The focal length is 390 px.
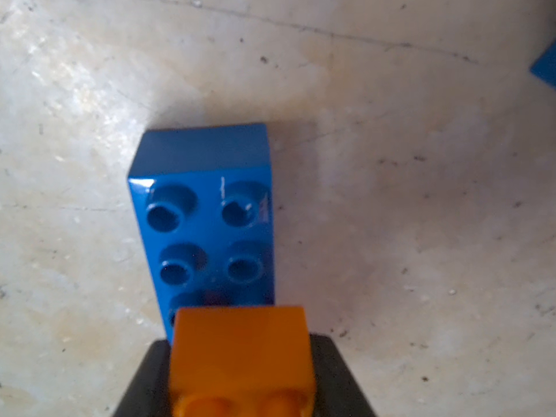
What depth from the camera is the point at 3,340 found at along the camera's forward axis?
139 millimetres

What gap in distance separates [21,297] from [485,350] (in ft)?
0.565

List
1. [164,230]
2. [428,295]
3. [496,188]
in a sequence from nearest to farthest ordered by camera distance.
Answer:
[164,230] < [496,188] < [428,295]

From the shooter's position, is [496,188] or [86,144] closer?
[86,144]

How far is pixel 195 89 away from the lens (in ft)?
0.298

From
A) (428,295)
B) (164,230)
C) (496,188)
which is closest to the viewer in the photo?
(164,230)

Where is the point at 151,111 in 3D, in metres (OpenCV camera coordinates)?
(-0.032, -0.023, 0.093)

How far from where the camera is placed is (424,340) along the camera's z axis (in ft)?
0.529

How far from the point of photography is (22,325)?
0.135 metres

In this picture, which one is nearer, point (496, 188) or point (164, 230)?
point (164, 230)

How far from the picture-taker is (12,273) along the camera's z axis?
120 mm

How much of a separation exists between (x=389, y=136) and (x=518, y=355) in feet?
0.381

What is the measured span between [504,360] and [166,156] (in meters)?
0.157

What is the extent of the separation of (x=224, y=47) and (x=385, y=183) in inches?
2.30

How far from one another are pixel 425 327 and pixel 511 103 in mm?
84

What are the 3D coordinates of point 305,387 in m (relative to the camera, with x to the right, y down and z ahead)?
(0.005, 0.033, 0.086)

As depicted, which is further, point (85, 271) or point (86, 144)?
point (85, 271)

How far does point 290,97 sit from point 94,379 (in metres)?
0.133

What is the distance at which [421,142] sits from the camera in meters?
0.108

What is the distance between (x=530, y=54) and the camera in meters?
0.096

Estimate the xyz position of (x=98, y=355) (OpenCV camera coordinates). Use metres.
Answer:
(-0.069, 0.051, 0.149)

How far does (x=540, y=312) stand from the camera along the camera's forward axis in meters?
0.157

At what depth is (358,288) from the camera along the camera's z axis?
5.51 inches
